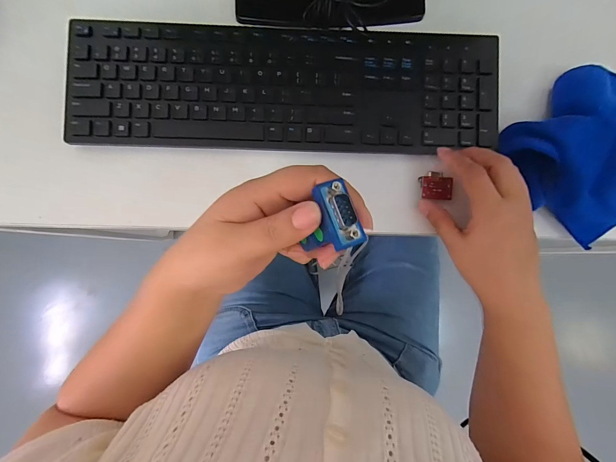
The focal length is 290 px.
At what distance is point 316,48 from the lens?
0.291 metres

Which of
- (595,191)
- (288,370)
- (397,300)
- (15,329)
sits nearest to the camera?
(288,370)

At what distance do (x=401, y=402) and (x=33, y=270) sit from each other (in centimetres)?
142.4

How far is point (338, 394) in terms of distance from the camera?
0.690ft

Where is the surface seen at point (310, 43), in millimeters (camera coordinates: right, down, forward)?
(2, -191, 291)

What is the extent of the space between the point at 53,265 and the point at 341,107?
4.520 feet

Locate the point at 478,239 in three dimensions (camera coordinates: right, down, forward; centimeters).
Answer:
(15.1, 0.8, 25.3)

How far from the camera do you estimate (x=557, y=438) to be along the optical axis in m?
0.248

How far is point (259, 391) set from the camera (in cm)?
20.1

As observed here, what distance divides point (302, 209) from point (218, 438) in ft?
0.479

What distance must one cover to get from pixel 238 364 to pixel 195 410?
4.1 centimetres

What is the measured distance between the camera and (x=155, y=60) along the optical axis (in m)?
0.285

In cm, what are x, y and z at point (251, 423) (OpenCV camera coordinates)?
(-3.6, 12.2, 18.1)

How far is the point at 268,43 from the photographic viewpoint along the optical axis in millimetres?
289

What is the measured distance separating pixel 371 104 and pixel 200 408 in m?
0.300

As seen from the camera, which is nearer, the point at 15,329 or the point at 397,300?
the point at 397,300

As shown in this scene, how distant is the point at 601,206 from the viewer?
269 mm

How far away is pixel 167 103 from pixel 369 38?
21.5cm

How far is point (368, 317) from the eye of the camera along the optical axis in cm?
49.2

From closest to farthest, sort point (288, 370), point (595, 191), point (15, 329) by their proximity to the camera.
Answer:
point (288, 370) < point (595, 191) < point (15, 329)

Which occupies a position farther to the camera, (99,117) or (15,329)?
(15,329)

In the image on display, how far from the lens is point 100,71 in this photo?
0.927 feet

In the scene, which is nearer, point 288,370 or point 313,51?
point 288,370
